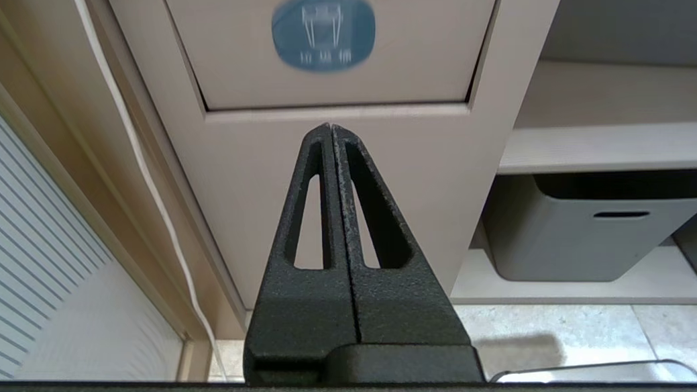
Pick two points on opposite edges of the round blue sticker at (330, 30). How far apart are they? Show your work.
Physical size: about 10.1 cm
Endpoints: (272, 34), (374, 28)
Size in pixels = sqrt((374 - 272)^2 + (34 - 28)^2) = 102 px
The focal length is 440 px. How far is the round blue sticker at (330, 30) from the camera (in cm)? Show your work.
Distance from the camera = focal length * physical size / size in pixels = 440 * 10.1 / 102 = 43.6 cm
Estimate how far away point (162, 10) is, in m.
0.426
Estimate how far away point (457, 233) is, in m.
0.654
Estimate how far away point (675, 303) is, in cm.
83.5
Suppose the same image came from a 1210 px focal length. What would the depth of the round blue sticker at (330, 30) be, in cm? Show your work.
Distance from the camera = focal length * physical size / size in pixels = 1210 * 10.1 / 102 = 119.8 cm
